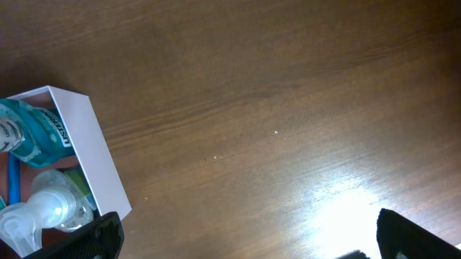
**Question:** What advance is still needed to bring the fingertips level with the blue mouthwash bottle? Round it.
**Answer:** Still 15 centimeters.

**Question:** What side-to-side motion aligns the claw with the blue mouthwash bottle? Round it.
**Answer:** 21 centimeters left, approximately.

